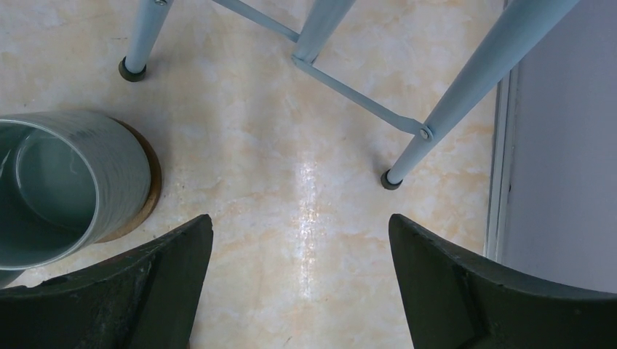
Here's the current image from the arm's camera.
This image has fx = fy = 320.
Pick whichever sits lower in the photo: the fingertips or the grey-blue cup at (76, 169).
the fingertips
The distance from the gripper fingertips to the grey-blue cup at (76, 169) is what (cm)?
21.9 centimeters
